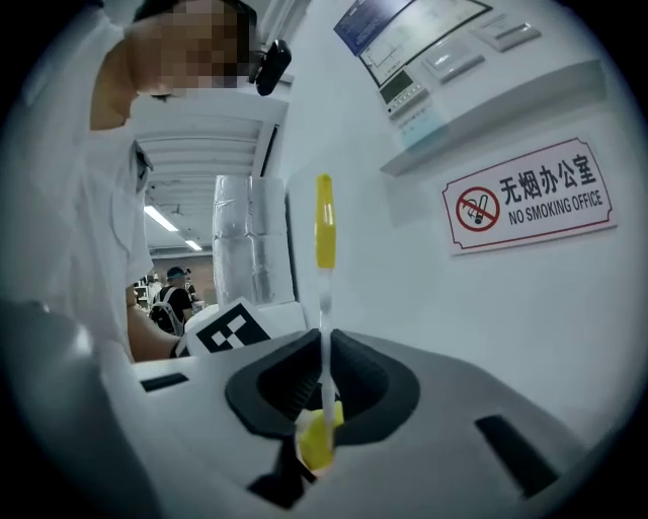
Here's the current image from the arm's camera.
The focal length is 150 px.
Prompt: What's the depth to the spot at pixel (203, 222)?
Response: The spot at pixel (203, 222) lies at roughly 3.019m from the camera.

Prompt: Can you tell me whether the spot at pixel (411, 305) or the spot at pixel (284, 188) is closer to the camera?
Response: From the camera's viewpoint, the closer of the spot at pixel (411, 305) and the spot at pixel (284, 188) is the spot at pixel (411, 305).

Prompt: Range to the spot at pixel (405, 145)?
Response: From the viewpoint of this photo, the spot at pixel (405, 145) is 0.206m away.

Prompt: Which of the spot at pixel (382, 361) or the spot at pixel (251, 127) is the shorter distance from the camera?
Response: In the comparison between the spot at pixel (382, 361) and the spot at pixel (251, 127), the closer to the camera is the spot at pixel (382, 361).

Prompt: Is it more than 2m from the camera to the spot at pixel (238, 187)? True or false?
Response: false

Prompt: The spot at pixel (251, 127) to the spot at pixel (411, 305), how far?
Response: As the crow flies, the spot at pixel (251, 127) to the spot at pixel (411, 305) is 1.969m.

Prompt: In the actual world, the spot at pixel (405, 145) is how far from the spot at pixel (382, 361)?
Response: The spot at pixel (405, 145) and the spot at pixel (382, 361) are 0.293m apart.

